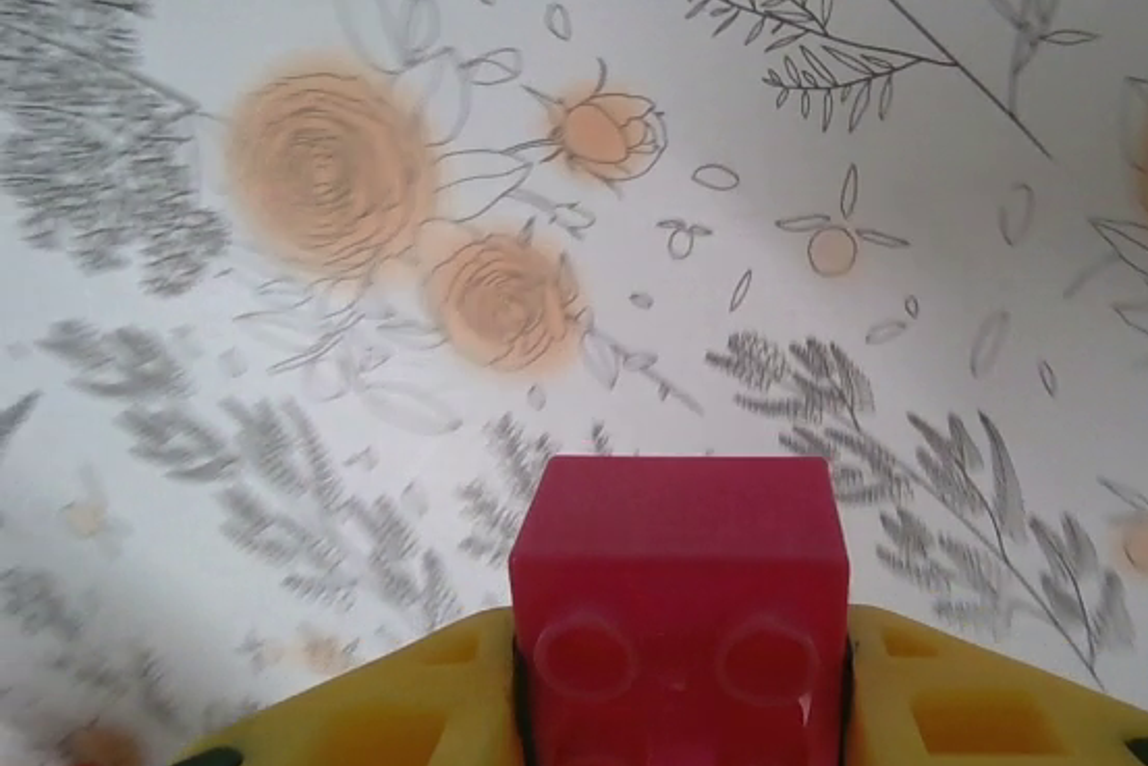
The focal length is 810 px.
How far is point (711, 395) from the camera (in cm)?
16.3
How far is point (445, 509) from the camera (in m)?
0.17
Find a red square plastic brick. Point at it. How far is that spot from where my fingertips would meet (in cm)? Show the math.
Where the fingertips would meet: at (680, 652), depth ≈ 9.3 cm
Red square plastic brick: at (679, 584), depth ≈ 7.5 cm
Ahead = object depth − fingertip depth = 7.5 − 9.3 = -1.8 cm
Right of the fingertips ≈ 0.0 cm
Down from the fingertips ≈ -1.3 cm
Distance = √(ahead² + right² + down²) = √((-1.8)² + 0.0² + (-1.3)²) = 2.2 cm
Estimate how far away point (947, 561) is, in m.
0.17
